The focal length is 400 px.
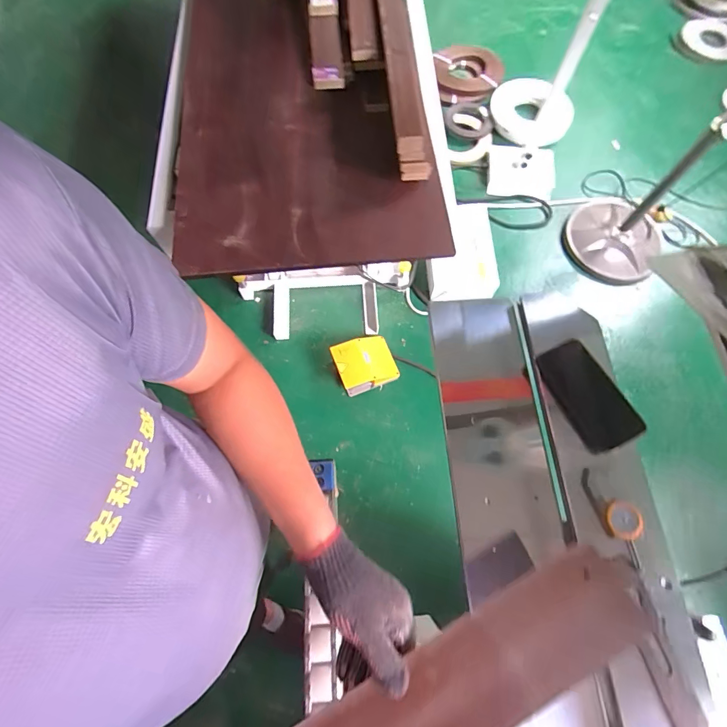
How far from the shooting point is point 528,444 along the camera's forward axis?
261.6 cm

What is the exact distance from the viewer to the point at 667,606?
18.52 inches

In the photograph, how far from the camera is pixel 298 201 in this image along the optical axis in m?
0.870

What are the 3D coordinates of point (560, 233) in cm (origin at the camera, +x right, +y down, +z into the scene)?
(89.8, -59.5, 180.6)

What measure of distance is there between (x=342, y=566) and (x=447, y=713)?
15.4 centimetres

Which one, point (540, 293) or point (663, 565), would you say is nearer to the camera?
point (663, 565)

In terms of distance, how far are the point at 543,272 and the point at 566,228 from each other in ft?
0.690

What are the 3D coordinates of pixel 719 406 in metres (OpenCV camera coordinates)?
(1.324, 0.161, 1.473)

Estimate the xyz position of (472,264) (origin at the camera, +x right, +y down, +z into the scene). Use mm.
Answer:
(439, -399, 1595)

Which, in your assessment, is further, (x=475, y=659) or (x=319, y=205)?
(x=319, y=205)

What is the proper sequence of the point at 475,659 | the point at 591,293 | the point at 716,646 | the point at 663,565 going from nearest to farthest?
the point at 475,659, the point at 663,565, the point at 716,646, the point at 591,293

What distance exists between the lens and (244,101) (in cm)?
105.3

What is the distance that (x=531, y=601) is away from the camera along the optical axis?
38.5 centimetres

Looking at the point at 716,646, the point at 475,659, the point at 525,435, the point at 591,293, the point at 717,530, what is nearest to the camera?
the point at 475,659

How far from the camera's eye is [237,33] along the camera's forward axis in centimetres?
111.7

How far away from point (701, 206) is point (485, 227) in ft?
4.008

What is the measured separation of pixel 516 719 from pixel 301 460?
29.4cm

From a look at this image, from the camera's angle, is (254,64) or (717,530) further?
(717,530)

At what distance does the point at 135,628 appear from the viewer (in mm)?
272

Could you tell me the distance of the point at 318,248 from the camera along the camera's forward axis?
0.830 meters

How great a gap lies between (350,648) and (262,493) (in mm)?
188

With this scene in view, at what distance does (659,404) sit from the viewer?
1.561 metres

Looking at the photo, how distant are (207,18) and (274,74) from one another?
0.429 meters
